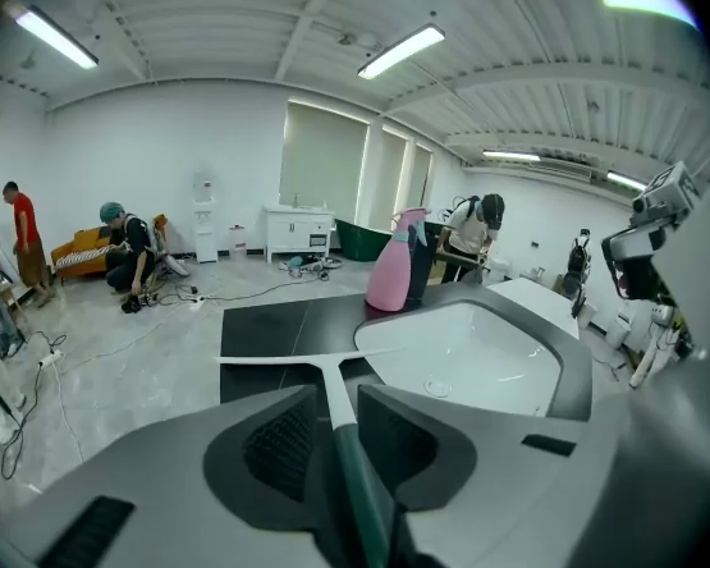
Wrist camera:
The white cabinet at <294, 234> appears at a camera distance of 9.0 feet.
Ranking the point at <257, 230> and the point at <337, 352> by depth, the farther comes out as the point at <257, 230>.
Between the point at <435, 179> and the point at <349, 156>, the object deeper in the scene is the point at <435, 179>.
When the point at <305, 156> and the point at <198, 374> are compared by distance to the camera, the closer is the point at <198, 374>.
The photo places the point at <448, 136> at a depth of 11.5 feet.
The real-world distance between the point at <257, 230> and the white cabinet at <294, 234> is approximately 2.3 feet.
